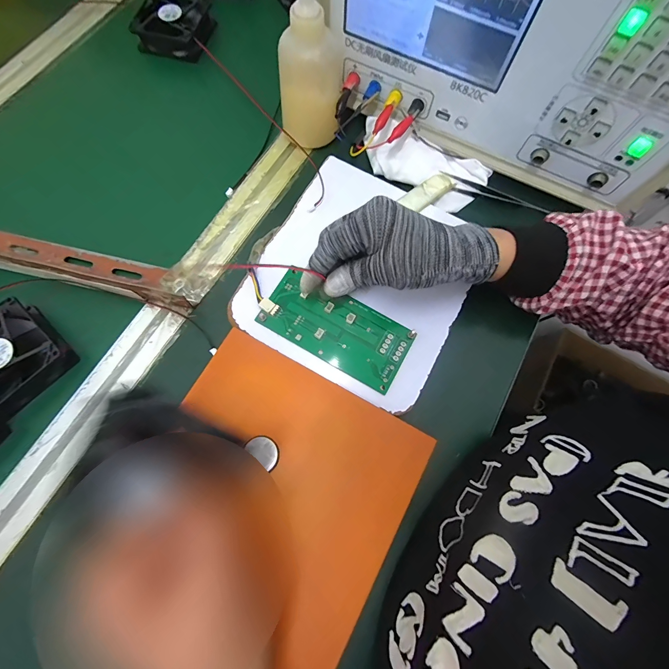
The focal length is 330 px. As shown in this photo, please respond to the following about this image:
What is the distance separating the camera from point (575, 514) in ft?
0.61

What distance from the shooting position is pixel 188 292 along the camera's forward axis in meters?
0.32

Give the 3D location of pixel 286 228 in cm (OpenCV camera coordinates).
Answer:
(-4.8, -10.6, 33.6)

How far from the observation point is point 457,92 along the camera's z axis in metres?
0.32

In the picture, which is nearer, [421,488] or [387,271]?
[387,271]

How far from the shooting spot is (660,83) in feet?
0.82

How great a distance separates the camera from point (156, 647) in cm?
14.7

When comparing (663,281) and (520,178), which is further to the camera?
(520,178)

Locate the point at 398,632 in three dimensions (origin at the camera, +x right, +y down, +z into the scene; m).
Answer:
(0.044, 0.206, 0.229)

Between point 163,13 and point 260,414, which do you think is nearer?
point 260,414

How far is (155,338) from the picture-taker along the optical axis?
12.42 inches

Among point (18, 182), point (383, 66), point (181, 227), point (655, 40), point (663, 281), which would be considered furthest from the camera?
point (181, 227)

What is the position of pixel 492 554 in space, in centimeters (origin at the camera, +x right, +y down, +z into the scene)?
(9.7, 13.5, 20.4)

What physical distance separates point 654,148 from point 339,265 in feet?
0.94

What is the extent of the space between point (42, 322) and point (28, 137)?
270 mm

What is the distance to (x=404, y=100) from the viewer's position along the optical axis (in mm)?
354

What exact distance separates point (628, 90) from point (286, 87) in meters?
0.29

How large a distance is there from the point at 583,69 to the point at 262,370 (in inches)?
13.97

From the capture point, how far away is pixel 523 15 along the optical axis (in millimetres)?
256

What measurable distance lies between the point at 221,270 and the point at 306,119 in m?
0.18

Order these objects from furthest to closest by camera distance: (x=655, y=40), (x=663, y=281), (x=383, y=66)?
(x=383, y=66)
(x=663, y=281)
(x=655, y=40)

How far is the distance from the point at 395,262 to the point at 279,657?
291mm

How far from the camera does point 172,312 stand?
32.2cm
